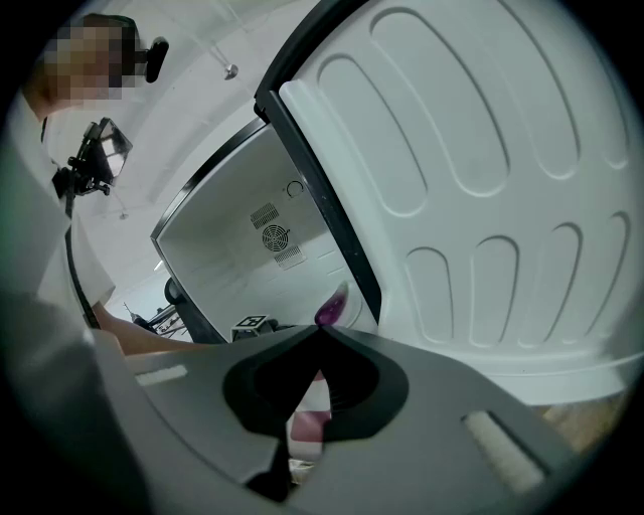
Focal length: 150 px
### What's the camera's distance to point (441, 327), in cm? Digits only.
14.8

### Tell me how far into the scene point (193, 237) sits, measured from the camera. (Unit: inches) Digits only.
13.6

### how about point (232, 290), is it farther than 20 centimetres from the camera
Yes

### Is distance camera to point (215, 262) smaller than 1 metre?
Yes

